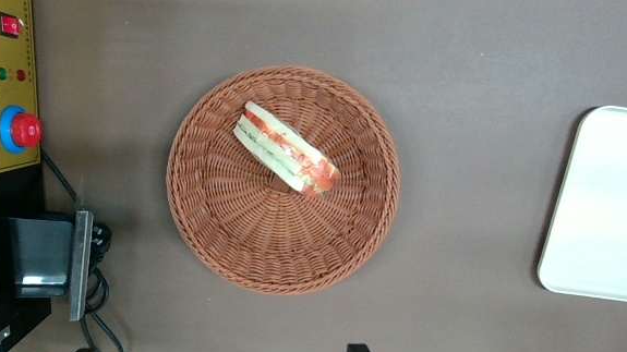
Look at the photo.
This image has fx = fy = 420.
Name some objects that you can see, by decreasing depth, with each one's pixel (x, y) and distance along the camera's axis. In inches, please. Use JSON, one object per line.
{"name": "wicker basket", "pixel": [242, 222], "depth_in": 23.1}
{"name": "wrapped sandwich", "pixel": [301, 166], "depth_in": 18.0}

